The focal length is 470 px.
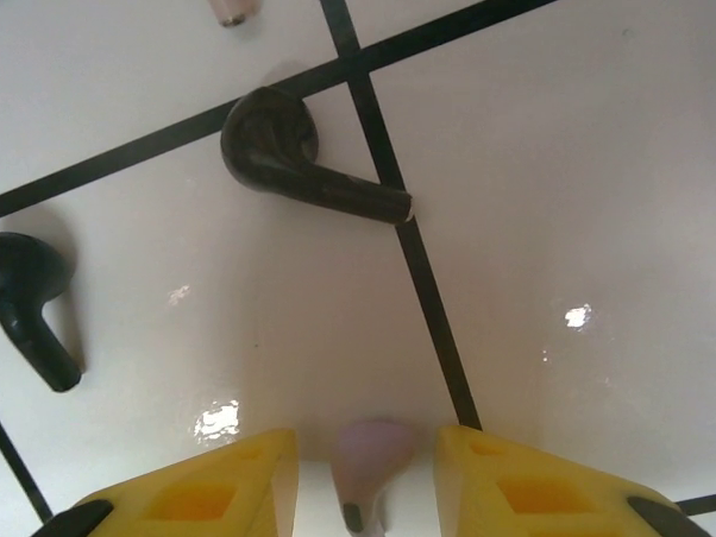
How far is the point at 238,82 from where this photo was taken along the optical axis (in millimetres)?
81

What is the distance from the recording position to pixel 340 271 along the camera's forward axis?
0.09m

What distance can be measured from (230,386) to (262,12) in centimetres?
6.9

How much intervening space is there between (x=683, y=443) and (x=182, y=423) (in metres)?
0.10

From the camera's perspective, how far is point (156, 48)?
8.0cm

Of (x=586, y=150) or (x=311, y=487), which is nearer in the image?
(x=586, y=150)

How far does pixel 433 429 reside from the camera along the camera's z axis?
9.3 cm

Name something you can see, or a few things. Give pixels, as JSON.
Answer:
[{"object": "pale pink earbud", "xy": [231, 0]}]

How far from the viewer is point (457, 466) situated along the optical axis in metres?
0.07

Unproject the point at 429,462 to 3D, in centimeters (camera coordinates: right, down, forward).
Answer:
(1.5, 4.0, 9.5)

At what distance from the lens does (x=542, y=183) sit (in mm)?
80

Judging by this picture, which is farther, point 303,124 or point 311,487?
point 311,487

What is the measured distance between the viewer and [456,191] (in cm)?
8.2

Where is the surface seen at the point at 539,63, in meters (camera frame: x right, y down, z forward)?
(0.029, -0.033, 0.076)

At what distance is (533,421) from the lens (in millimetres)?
91
